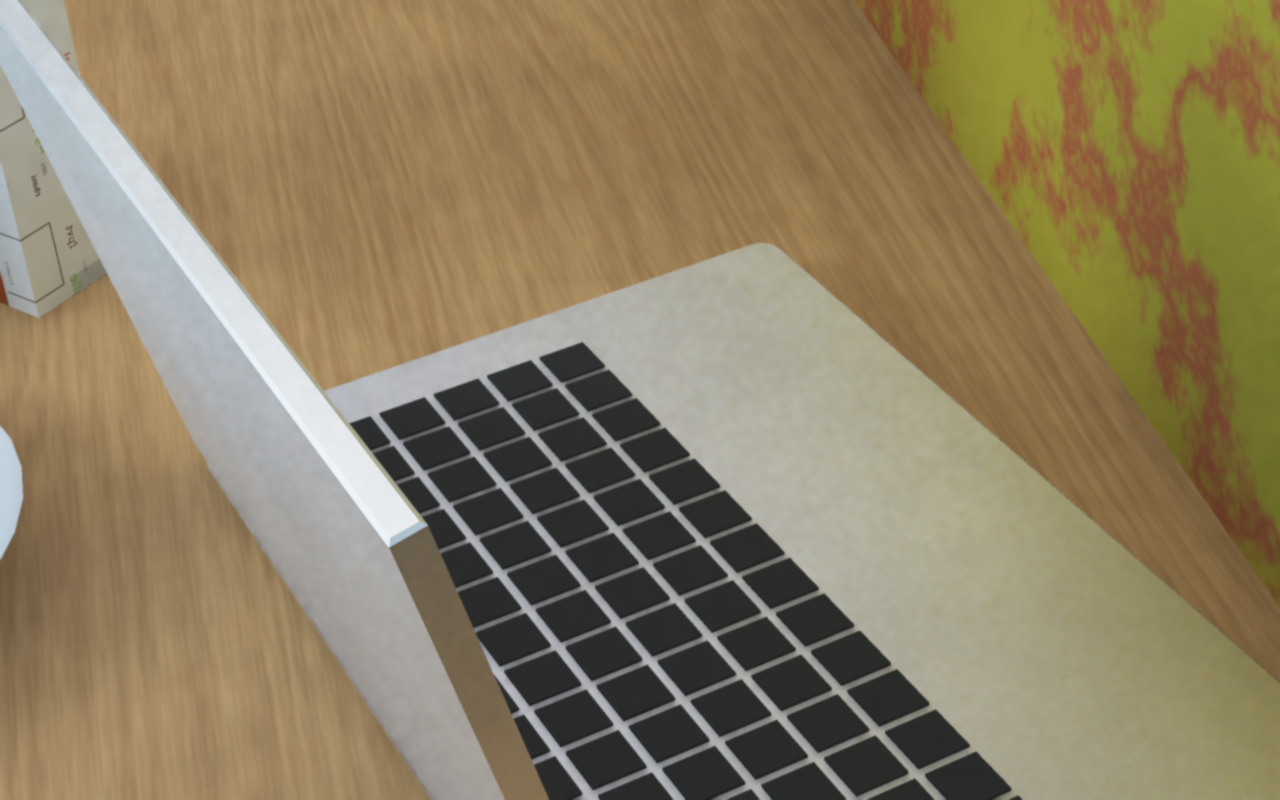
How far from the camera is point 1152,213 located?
0.749m

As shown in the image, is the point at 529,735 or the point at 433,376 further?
the point at 433,376

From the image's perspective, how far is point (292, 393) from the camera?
18.94 inches

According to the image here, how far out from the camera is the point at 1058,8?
2.613 feet

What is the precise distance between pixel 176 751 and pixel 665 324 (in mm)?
229

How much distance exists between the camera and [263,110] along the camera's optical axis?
0.991 m

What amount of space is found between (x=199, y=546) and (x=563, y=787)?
17.2 centimetres

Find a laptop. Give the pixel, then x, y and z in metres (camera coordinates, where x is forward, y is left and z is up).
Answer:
(672, 538), at (0.731, -0.010, -0.041)

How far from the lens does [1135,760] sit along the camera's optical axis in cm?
64.6

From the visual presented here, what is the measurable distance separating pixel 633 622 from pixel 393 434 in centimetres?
12.4

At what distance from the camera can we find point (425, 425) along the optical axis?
0.786 m

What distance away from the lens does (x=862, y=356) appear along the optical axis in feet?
2.636

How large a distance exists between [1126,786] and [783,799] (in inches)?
3.46

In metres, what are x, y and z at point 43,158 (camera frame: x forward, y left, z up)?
(0.854, 0.205, 0.083)

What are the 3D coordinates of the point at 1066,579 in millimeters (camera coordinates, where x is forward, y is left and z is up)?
(706, -121, -51)

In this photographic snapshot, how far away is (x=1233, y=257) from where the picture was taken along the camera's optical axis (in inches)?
27.36

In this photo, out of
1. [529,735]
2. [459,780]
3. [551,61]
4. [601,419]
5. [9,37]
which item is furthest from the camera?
[551,61]
